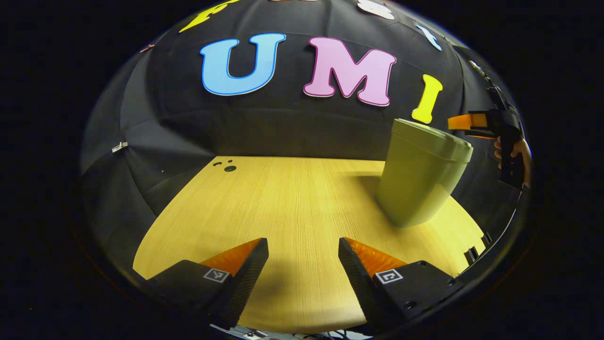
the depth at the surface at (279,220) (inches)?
About 14.7 inches.

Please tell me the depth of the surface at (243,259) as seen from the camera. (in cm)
Somewhere near 9.9 centimetres.

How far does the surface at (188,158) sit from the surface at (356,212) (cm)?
roughly 77.3 centimetres

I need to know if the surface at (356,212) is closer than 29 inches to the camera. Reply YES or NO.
YES

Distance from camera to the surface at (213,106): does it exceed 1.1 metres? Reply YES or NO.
NO

